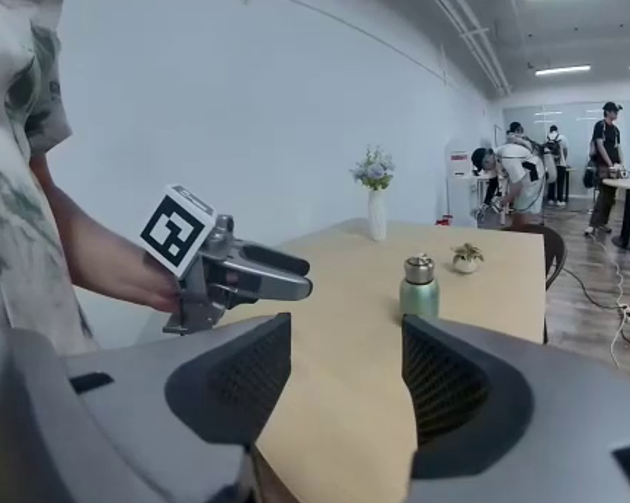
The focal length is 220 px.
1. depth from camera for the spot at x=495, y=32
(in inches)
approx. 82.0 inches
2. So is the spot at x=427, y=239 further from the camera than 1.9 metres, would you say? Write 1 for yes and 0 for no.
0
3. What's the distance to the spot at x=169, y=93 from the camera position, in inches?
approx. 27.6 inches
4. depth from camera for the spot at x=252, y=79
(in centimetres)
approx. 87.5 centimetres
